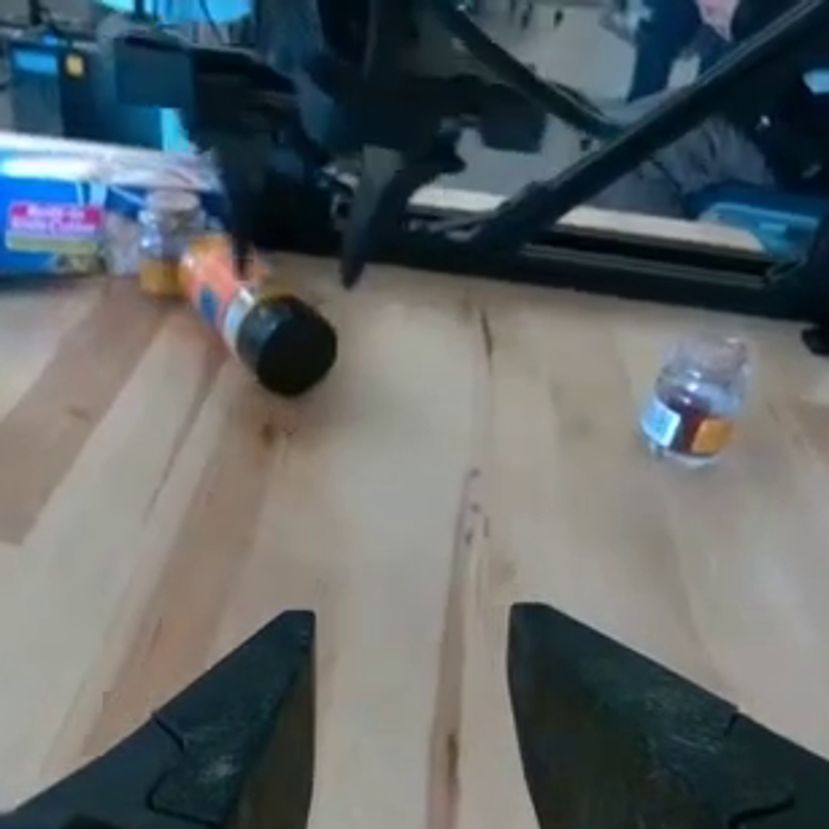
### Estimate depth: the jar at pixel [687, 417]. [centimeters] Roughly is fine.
41 cm.

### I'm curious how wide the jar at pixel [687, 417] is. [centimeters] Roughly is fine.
Around 4 cm, I'd say.

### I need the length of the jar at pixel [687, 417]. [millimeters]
It measures roughly 60 mm.

